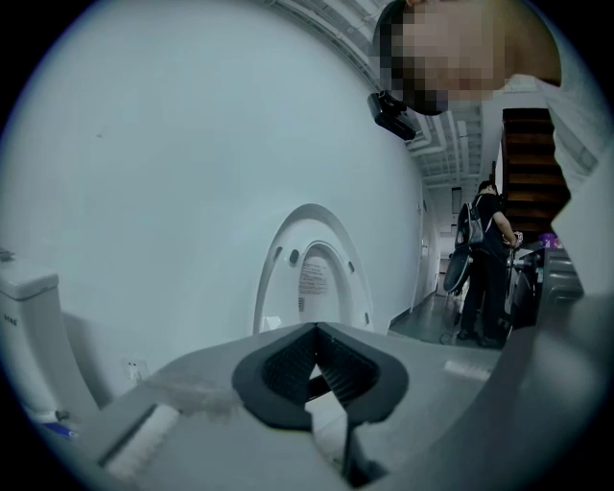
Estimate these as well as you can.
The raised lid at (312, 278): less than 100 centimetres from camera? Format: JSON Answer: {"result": true}
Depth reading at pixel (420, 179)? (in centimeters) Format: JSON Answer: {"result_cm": 191.5}
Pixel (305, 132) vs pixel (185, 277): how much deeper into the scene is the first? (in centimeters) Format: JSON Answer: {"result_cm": 21.1}
